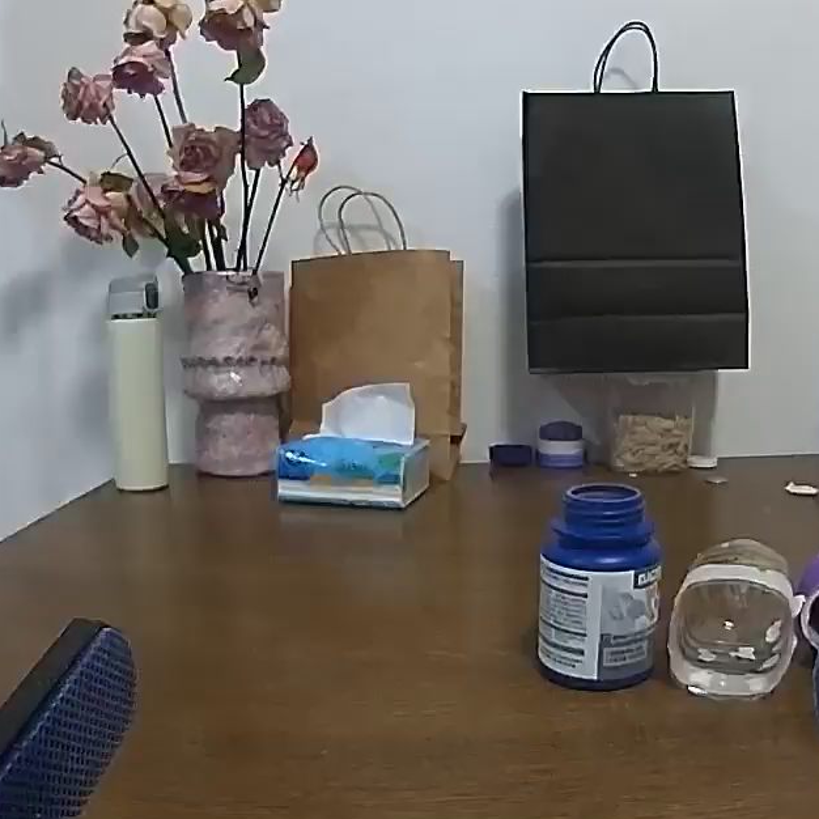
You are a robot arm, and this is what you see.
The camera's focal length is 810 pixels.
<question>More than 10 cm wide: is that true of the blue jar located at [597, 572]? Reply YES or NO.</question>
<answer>NO</answer>
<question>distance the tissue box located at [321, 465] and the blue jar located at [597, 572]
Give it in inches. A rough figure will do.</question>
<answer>18 in</answer>
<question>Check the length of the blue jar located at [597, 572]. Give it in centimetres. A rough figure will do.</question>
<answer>10 cm</answer>
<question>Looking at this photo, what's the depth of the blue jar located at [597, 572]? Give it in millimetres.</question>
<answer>379 mm</answer>
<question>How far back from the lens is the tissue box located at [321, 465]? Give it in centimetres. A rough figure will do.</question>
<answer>77 cm</answer>
